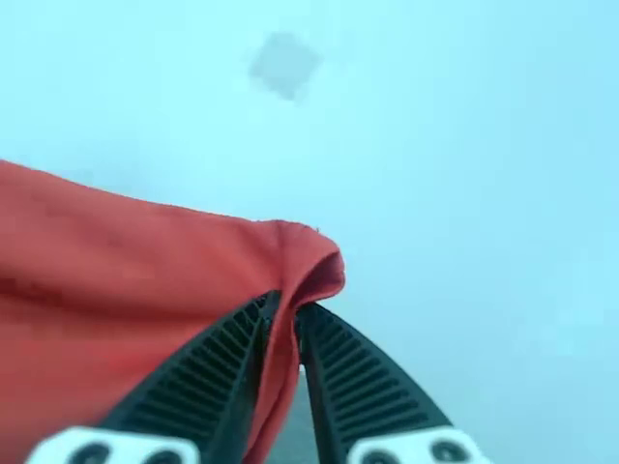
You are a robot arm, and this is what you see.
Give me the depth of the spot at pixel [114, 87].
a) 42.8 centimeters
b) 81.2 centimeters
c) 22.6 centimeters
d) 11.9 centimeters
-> a
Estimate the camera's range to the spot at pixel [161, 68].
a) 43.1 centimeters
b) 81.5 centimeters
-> a
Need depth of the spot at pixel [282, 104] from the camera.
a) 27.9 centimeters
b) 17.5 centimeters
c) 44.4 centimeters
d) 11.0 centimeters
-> c
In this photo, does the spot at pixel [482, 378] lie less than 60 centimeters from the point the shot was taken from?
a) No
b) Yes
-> b
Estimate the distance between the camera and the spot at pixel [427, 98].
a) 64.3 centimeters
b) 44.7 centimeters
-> b
